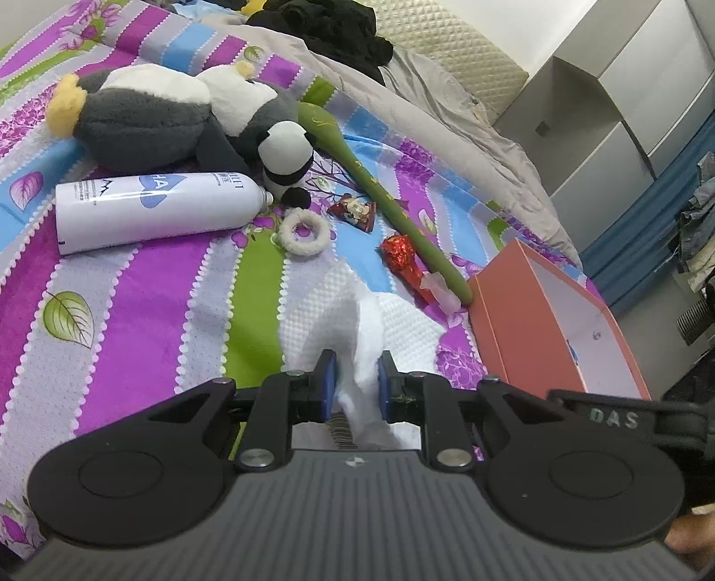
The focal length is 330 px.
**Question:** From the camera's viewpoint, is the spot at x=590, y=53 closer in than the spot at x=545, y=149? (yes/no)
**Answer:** Yes.

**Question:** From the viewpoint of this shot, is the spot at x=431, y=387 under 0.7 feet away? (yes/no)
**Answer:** Yes.

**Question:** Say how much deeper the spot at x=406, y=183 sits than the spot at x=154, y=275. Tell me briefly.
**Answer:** It's 1.2 feet deeper.

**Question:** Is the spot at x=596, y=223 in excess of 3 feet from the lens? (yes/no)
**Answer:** Yes.

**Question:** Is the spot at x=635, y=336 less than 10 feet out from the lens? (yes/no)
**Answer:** Yes.

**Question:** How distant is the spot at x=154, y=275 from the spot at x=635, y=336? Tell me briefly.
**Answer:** The distance is about 9.0 feet.

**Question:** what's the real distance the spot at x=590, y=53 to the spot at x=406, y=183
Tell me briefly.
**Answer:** Best guess: 6.0 feet.

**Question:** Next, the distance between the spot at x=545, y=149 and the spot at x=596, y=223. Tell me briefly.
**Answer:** 2.2 feet or so.

